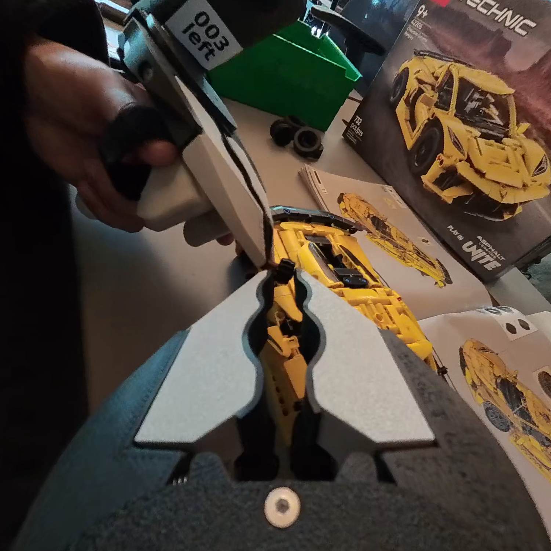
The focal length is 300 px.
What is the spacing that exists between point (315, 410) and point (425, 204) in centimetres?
50.6

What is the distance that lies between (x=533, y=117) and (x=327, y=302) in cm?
45.4

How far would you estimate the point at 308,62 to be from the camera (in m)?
0.491

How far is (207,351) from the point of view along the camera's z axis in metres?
0.086

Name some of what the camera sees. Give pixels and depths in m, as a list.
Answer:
- black connector (284,270): 0.148 m

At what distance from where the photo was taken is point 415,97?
0.488 m

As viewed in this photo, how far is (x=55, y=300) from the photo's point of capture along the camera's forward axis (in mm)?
179

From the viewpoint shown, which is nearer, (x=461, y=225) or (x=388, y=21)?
(x=461, y=225)

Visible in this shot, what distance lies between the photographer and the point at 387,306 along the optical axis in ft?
0.676

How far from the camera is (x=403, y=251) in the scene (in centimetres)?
39.1

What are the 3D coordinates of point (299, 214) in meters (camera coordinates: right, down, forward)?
(0.022, -0.052, 0.268)

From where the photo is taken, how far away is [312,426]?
7.2 centimetres

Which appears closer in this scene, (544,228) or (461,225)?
(544,228)

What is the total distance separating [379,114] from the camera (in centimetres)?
53.8

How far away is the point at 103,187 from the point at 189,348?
0.487ft

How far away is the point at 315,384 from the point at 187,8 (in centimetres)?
22.3

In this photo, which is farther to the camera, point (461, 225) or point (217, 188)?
point (461, 225)

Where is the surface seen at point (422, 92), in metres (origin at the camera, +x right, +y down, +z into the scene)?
(0.230, -0.280, 0.480)
